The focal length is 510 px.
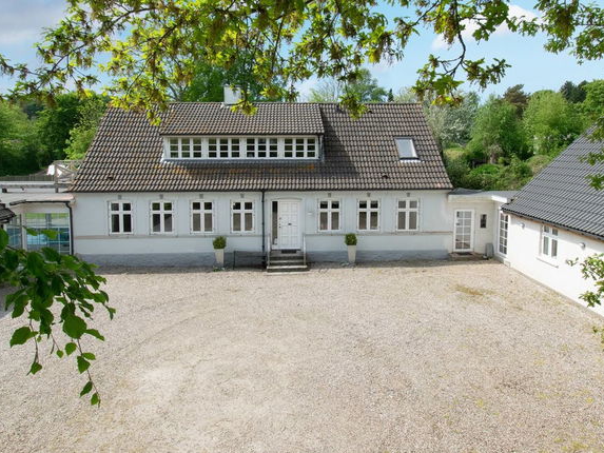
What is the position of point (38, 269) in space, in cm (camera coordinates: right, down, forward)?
(-105, 17, 206)

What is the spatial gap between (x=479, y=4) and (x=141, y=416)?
7.62m

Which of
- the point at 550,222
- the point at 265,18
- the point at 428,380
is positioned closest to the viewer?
the point at 265,18

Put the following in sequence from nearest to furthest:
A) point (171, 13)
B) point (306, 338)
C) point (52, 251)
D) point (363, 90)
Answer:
point (52, 251)
point (171, 13)
point (306, 338)
point (363, 90)

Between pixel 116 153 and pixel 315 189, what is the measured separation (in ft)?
26.7

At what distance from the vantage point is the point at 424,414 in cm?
838

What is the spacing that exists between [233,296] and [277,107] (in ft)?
32.3

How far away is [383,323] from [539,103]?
4114 centimetres

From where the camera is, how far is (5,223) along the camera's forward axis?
17.2 m

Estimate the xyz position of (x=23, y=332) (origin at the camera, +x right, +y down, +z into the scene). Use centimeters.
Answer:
(-116, 44, 215)

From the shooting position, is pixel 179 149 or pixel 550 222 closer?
pixel 550 222

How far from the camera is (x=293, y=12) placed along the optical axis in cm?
536

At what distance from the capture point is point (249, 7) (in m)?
4.81

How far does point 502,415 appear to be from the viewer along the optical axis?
830cm

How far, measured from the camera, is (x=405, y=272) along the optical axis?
60.6ft

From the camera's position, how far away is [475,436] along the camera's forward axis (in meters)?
7.71

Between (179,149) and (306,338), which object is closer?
(306,338)

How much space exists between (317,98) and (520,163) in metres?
22.2

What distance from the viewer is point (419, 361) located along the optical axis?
10494mm

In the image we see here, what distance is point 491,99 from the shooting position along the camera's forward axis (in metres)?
46.1

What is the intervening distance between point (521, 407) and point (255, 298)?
8469 millimetres

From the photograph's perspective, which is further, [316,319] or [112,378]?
[316,319]

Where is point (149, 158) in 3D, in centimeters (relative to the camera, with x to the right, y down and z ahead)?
(-610, -271, 2051)
